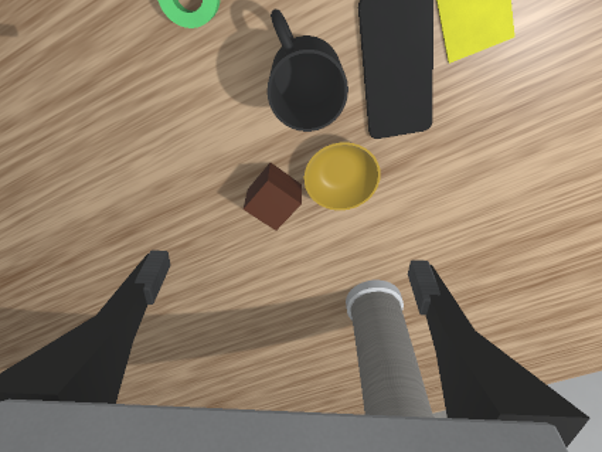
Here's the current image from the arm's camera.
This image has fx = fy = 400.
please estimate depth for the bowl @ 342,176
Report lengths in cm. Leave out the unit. 52.1
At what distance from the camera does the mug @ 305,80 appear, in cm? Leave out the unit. 45.2
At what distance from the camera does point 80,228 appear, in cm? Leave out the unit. 57.0
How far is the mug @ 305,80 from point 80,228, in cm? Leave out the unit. 38.6
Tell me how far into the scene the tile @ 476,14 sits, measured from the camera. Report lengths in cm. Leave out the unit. 41.7
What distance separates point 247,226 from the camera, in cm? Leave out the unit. 56.9
